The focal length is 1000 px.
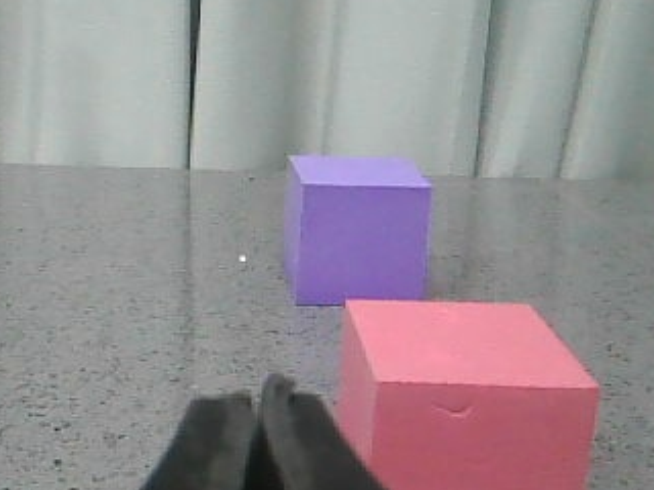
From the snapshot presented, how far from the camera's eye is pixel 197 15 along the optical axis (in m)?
0.710

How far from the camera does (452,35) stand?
2.343 feet

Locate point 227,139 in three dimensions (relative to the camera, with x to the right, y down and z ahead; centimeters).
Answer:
(-7.2, -7.7, 72.7)

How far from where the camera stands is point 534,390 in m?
0.268

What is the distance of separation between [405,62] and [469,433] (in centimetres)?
48.9

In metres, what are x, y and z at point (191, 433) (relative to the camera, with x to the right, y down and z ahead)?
(-0.015, 0.020, 0.106)

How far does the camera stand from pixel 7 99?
0.706 metres

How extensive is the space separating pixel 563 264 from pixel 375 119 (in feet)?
0.733

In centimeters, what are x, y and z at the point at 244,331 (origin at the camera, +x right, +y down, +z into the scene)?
(-3.7, 3.8, 44.2)

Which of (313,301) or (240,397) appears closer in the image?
(240,397)

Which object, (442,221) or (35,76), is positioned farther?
(35,76)

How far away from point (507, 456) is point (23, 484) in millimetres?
150

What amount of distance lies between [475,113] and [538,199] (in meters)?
0.083

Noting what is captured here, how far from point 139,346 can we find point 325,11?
382mm

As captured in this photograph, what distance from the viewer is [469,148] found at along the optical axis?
0.747m

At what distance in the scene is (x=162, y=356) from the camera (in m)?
0.410

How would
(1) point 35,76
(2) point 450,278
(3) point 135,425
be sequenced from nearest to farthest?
(3) point 135,425 → (2) point 450,278 → (1) point 35,76

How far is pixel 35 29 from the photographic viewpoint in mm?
692

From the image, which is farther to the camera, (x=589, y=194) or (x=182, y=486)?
(x=589, y=194)

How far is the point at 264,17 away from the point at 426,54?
0.387 ft

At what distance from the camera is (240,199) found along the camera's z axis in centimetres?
65.5

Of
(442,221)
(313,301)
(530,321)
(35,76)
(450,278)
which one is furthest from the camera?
(35,76)

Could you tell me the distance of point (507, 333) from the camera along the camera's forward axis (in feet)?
0.991
